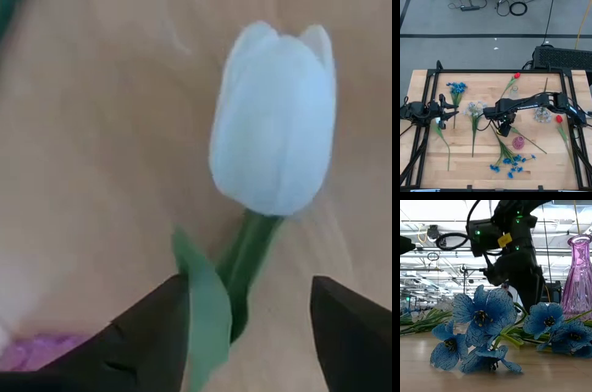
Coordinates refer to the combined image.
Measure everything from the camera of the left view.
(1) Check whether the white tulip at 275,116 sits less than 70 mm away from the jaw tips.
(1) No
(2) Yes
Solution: 2
